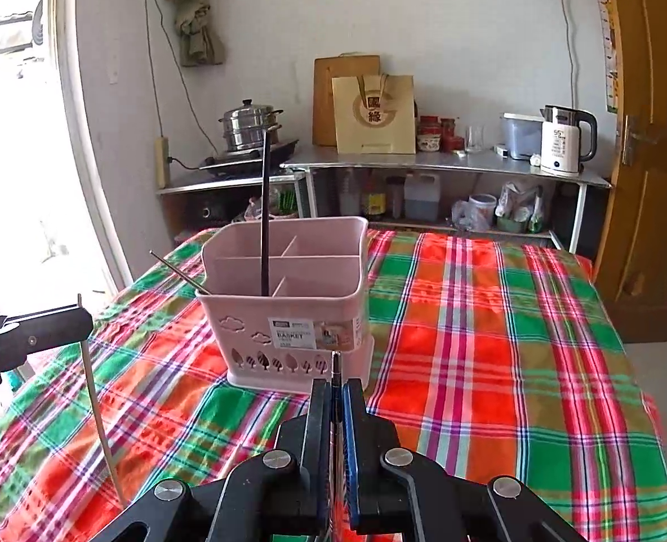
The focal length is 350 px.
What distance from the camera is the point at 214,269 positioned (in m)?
0.319

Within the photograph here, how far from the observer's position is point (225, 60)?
1.525m

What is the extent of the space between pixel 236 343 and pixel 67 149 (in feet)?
4.498

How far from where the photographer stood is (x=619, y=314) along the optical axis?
1111 mm

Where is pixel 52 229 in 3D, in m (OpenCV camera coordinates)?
(-3.078, -0.548, 2.866)

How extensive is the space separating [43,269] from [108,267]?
254.8 cm

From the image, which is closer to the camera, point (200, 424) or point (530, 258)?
point (200, 424)

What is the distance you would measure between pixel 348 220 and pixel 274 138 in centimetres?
125.2

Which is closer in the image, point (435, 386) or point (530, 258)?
point (435, 386)

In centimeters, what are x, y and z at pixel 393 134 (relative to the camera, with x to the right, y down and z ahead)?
(23.2, -53.4, 126.9)

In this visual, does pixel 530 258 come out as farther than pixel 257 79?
No

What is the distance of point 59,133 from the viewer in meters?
1.019

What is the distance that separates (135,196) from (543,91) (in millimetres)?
1856

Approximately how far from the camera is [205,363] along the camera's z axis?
36.1cm

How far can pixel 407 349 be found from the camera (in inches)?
14.08

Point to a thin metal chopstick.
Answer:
[335, 369]

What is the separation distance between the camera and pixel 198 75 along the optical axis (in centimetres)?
153.0

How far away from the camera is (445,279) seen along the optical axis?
0.479 m
